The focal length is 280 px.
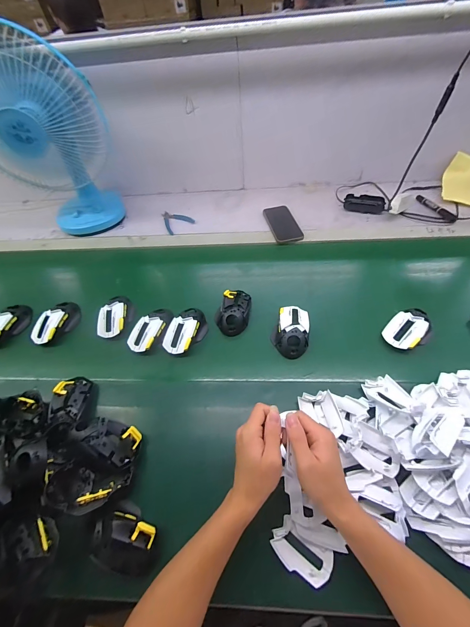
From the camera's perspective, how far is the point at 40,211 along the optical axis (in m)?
0.952

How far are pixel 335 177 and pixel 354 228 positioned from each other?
0.257 meters

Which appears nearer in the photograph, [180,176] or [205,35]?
[205,35]

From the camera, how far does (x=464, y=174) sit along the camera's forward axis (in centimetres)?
81.5

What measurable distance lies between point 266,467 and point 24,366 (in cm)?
54.8

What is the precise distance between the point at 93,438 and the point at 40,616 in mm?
467

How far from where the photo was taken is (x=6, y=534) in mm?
389

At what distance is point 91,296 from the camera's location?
678 mm

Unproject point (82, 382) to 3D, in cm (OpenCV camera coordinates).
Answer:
(-28.6, 12.9, 52.3)

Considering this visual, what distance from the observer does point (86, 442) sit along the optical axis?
0.427 m

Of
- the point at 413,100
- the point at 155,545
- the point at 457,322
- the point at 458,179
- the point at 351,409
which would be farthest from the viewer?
the point at 458,179

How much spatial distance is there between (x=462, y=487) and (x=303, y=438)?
211 mm

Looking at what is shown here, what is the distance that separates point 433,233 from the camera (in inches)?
28.85

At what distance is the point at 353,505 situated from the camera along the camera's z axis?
33.1cm

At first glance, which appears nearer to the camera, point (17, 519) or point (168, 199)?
point (17, 519)

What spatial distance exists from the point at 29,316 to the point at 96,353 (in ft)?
0.736

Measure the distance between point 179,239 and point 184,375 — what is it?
0.413m

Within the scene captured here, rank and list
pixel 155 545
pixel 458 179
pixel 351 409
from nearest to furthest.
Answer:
pixel 155 545 < pixel 351 409 < pixel 458 179

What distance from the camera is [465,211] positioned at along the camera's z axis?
75.9 cm

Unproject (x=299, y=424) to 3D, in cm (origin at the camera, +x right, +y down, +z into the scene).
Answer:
(8.3, 14.5, 36.5)

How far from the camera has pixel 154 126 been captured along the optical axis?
88.4 centimetres

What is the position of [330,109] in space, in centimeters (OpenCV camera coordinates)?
(27.8, -59.7, 81.5)
